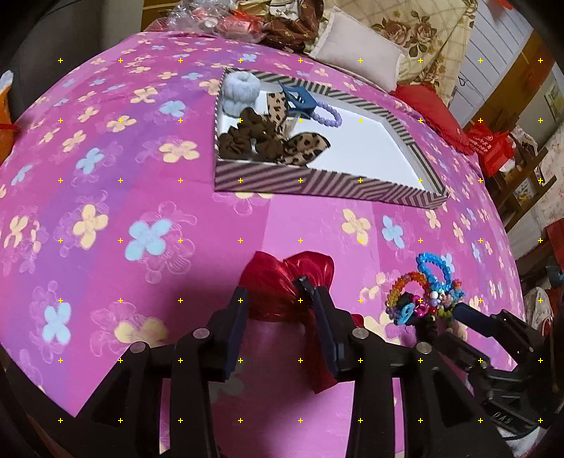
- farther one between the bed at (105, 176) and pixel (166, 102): pixel (166, 102)
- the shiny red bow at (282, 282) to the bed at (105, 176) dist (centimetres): 19.5
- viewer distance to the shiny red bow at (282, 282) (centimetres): 14.5
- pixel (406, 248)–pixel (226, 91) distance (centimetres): 27.7
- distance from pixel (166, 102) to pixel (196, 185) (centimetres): 16.9
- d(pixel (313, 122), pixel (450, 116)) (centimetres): 78.1
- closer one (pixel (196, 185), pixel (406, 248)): pixel (196, 185)
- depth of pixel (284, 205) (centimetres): 19.7
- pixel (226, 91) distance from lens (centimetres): 20.4
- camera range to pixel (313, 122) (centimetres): 28.4
